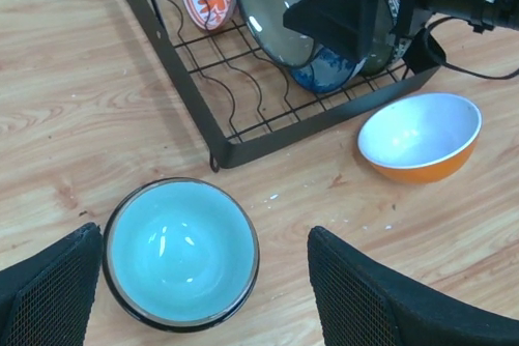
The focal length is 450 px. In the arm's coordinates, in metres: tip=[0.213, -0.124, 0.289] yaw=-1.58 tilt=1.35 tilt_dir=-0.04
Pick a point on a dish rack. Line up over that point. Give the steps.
Dish rack: pixel (254, 113)
Where the gripper would land: (173, 325)
Gap right in the image ≈ 0.083 m
Gap up in the image ≈ 0.243 m
Image right, in the arm's axes = (cos(yaw), sin(yaw)) = (cos(-1.58), sin(-1.58)) = (-0.009, -1.000)
Image up, in the arm's axes = (-sin(yaw), cos(yaw)) = (1.000, -0.009)
Move = gap right · image right + gap up · image up = 0.083 · (-0.009, -1.000) + 0.243 · (1.000, -0.009) = (0.242, -0.085) m
New position = tip + move = (0.213, -0.124) + (0.242, -0.085) = (0.455, -0.209) m
Length of the move = √(0.242² + (-0.085)²) = 0.256 m
Lined up before moving (within 0.02 m)? 0.256 ≥ 0.02, so no
